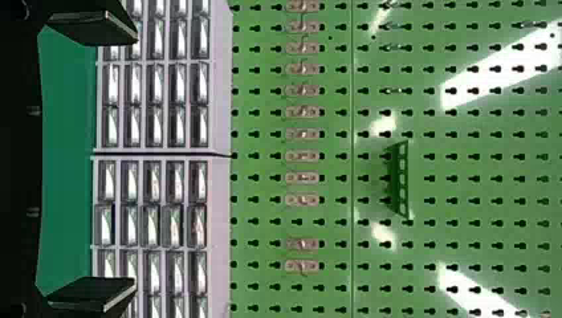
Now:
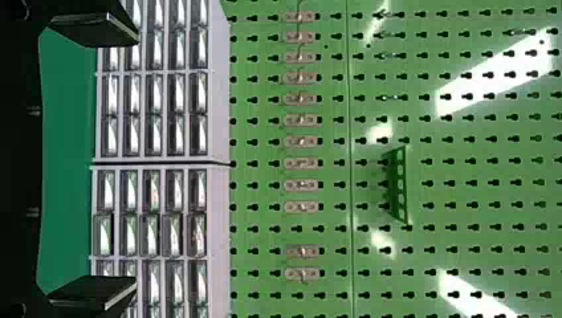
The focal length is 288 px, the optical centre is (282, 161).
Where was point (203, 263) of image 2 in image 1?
[203, 254]
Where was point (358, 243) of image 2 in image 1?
[358, 236]
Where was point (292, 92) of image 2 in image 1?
[294, 83]
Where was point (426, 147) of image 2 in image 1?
[429, 142]
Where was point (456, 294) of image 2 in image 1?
[455, 289]
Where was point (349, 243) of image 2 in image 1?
[349, 236]
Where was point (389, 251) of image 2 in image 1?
[389, 245]
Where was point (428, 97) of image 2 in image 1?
[433, 91]
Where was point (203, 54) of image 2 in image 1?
[204, 44]
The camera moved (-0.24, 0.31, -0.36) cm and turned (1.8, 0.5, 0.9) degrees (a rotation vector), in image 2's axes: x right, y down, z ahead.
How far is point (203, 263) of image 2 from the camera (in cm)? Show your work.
Same point in image 1: (203, 254)
Lens distortion: small
Without the rotation = (203, 254) rotated by (-1.8, -0.5, -0.9) degrees = (201, 266)
Shift in y = 266 - 263 = 3 px, too small to triangulate
Depth by eye ≈ 50.1 cm
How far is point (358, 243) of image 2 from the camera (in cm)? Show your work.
Same point in image 1: (358, 236)
Lens distortion: small
Without the rotation = (358, 236) rotated by (-1.8, -0.5, -0.9) degrees = (357, 244)
Shift in x = 357 - 358 = -1 px, too small to triangulate
Depth by eye ≈ 64.3 cm
